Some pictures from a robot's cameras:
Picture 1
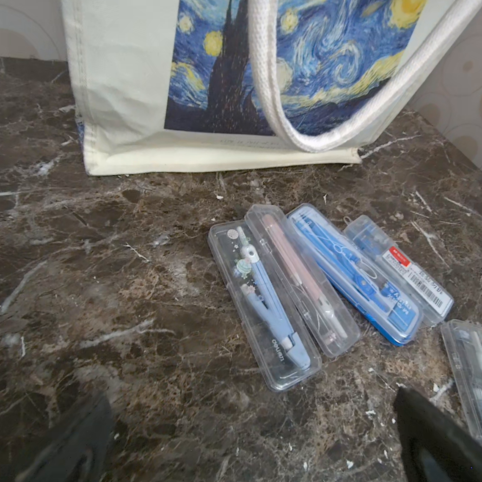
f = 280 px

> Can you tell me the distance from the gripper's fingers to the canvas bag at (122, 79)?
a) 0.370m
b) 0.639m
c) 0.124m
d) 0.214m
d
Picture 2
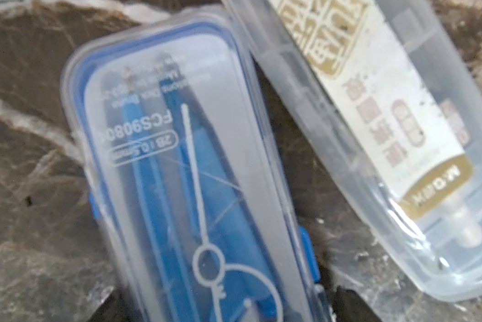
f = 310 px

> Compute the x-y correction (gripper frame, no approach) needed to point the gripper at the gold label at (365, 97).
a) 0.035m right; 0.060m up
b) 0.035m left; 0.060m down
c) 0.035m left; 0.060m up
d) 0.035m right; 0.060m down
a
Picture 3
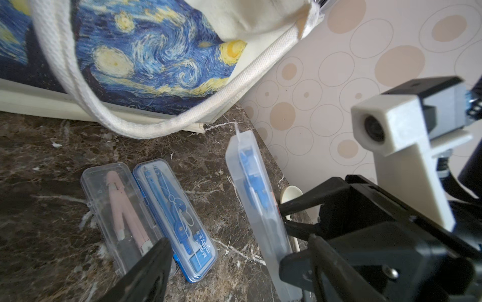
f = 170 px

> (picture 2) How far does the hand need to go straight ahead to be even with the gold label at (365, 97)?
0.012m
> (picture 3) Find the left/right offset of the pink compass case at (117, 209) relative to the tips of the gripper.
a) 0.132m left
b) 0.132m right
a
